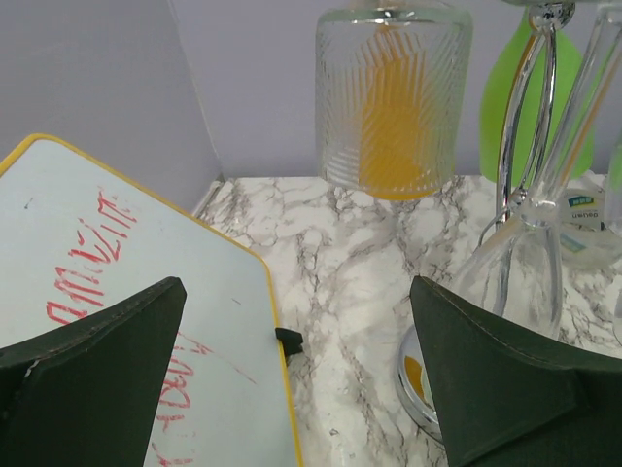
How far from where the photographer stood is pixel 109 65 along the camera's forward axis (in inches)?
19.18

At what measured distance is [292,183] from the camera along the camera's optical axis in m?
0.706

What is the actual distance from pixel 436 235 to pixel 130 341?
0.485 m

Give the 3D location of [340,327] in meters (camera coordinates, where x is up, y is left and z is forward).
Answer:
(-0.101, -0.030, 0.431)

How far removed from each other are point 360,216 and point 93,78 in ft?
1.317

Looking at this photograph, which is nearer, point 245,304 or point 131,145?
point 245,304

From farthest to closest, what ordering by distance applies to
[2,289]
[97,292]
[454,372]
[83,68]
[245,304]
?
[83,68] → [245,304] → [97,292] → [2,289] → [454,372]

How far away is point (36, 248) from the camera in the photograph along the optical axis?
26.0cm

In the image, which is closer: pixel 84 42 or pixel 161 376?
pixel 161 376

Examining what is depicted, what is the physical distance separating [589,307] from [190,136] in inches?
25.31

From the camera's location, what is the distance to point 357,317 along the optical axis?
17.32 inches

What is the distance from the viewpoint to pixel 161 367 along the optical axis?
127 millimetres

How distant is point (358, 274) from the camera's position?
1.619ft

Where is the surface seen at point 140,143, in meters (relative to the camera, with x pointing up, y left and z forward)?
(0.138, 0.253, 0.550)

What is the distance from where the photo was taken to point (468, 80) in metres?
0.592

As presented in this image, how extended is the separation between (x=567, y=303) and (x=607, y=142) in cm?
36.2

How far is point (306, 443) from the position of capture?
1.102 ft
